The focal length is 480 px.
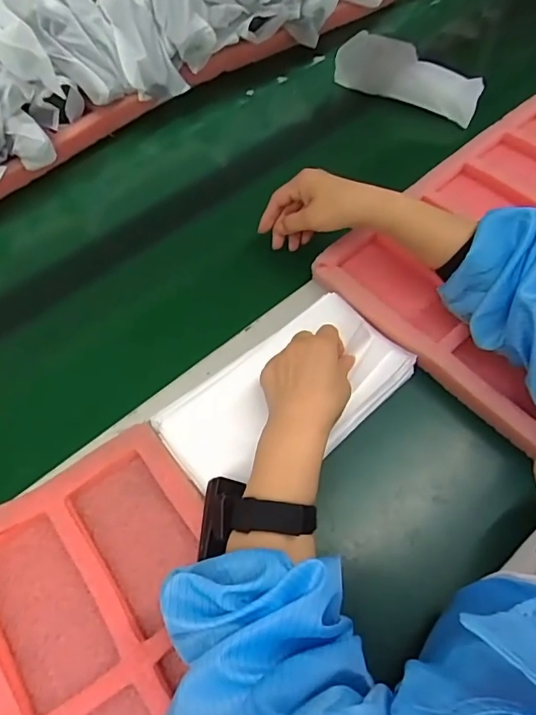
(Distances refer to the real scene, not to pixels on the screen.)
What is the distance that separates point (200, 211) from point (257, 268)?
0.347ft

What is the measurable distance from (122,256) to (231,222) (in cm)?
14.8

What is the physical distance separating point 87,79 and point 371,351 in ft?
1.759

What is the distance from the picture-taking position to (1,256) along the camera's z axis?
0.705 metres

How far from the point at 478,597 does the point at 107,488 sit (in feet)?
1.027

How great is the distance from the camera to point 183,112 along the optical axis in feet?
2.446

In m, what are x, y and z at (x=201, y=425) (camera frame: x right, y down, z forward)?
(-0.063, 0.064, 0.461)

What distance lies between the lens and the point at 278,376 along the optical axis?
1.380 feet

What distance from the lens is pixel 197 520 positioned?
1.357 feet

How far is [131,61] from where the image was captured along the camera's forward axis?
667mm

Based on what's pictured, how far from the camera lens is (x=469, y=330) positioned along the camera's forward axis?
1.562 ft

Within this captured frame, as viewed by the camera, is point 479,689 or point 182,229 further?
point 182,229

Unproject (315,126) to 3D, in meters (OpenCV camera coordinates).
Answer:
(0.070, -0.342, 0.716)

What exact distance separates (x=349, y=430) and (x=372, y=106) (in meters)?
0.524

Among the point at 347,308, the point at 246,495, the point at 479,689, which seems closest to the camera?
the point at 479,689

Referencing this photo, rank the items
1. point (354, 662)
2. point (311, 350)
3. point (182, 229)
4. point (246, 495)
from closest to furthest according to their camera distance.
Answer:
point (354, 662), point (246, 495), point (311, 350), point (182, 229)

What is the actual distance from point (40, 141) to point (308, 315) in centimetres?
40.2

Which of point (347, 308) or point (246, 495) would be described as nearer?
point (246, 495)

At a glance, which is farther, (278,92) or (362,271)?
(278,92)

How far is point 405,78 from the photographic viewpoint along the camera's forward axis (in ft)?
2.302

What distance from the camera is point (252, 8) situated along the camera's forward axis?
2.386 feet

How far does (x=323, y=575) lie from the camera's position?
1.022ft

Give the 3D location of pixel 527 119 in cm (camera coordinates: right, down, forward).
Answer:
(35.4, -32.5, 66.1)
